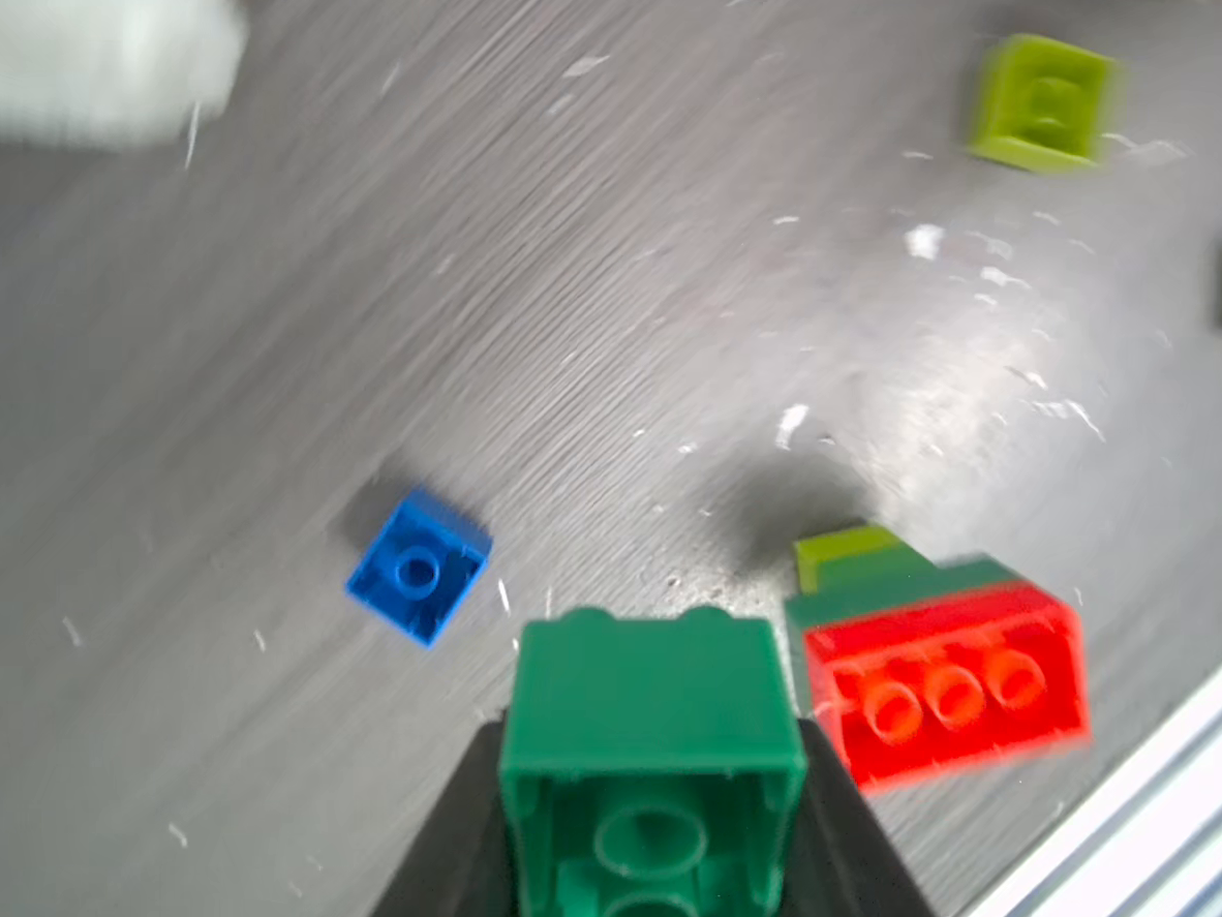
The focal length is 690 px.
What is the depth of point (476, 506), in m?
0.231
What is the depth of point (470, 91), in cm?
22.2
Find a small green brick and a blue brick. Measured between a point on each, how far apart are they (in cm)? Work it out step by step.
Small green brick: pixel (1048, 82), depth ≈ 22.0 cm
Blue brick: pixel (422, 564), depth ≈ 21.6 cm
Gap across the image ≈ 24.3 cm
Depth gap = 22.0 − 21.6 = 0.4 cm
Distance = √(gap across the image² + depth gap²) = √(24.3² + 0.4²) = 24.3 cm
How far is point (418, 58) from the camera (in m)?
0.220
